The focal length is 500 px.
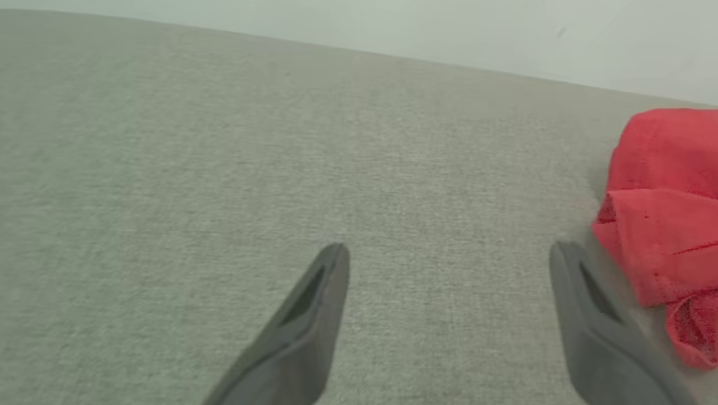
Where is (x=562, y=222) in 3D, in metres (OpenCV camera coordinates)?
(0.105, 0.009, 0.241)

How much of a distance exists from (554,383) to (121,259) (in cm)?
17.5

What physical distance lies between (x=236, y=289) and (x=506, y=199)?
0.457 ft

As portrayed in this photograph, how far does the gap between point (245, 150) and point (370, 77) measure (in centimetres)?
13.3

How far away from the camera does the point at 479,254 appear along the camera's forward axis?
219 mm

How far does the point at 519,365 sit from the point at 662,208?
92 millimetres

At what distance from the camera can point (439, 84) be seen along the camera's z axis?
372mm

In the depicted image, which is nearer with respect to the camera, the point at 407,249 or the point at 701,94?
the point at 407,249

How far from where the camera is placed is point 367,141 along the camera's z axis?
285 millimetres

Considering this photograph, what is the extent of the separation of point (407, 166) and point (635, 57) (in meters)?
0.477

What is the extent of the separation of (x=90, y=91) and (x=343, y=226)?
18.2 centimetres

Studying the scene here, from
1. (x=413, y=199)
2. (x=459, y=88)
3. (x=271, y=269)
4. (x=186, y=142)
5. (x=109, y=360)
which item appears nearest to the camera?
(x=109, y=360)

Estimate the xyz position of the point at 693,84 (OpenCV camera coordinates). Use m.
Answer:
(0.440, -0.160, 0.593)

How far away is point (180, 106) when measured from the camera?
0.992ft

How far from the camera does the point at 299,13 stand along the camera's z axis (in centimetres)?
58.1

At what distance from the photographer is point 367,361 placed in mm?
176

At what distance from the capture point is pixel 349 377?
172mm

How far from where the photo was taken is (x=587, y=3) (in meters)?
0.552

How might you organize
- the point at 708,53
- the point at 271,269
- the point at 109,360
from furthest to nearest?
the point at 708,53, the point at 271,269, the point at 109,360

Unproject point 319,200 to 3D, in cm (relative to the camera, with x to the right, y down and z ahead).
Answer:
(-1.8, -0.1, 24.0)

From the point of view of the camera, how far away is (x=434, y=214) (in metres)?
0.237

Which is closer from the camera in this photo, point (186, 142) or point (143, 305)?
point (143, 305)

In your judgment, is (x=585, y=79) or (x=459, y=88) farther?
(x=585, y=79)
